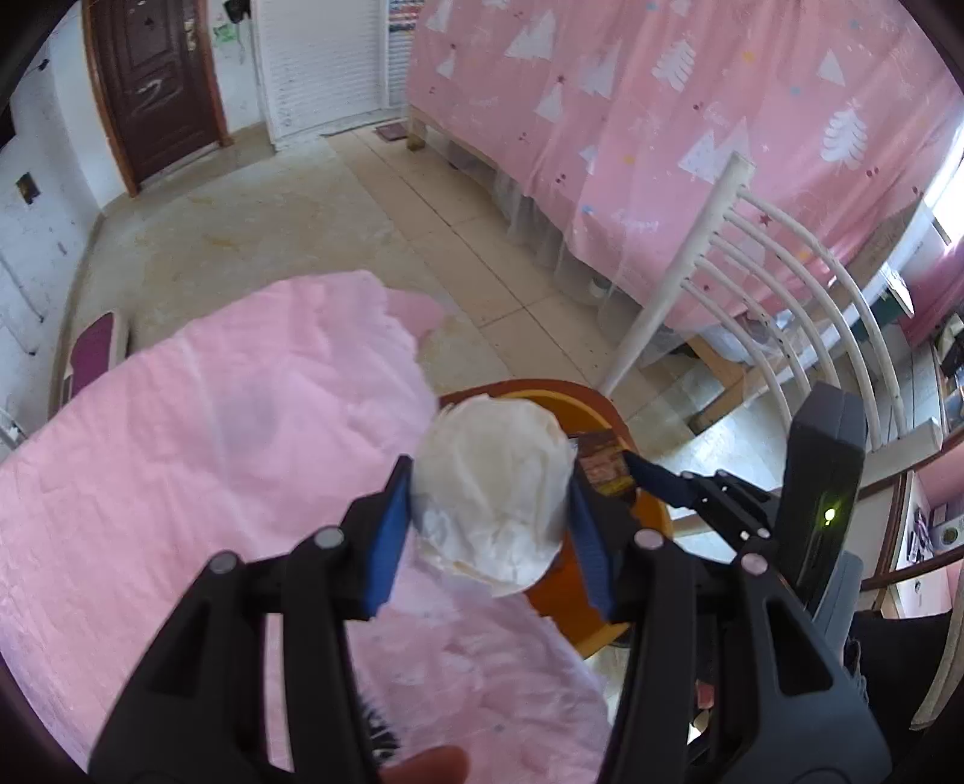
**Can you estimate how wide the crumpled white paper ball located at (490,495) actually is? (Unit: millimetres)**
Approx. 47 millimetres

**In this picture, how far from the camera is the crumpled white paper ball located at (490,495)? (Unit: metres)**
Approx. 0.100 metres

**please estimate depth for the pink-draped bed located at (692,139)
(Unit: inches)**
Approx. 28.0 inches

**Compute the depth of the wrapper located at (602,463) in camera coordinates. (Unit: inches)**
Approx. 8.2 inches

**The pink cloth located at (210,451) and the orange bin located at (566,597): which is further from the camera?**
The orange bin

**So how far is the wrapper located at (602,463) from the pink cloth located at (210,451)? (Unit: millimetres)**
Approx. 222 millimetres

